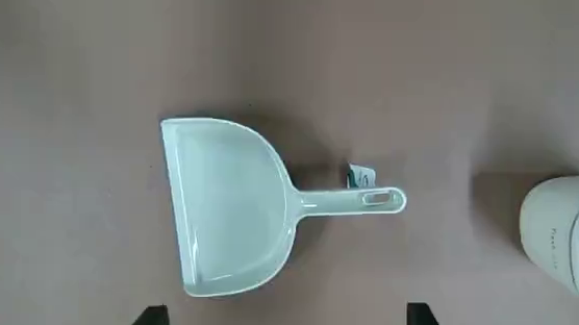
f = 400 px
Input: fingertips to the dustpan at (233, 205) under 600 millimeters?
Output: yes
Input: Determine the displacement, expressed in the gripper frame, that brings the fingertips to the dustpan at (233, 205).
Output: 99 millimeters left, 43 millimeters down, 376 millimeters forward
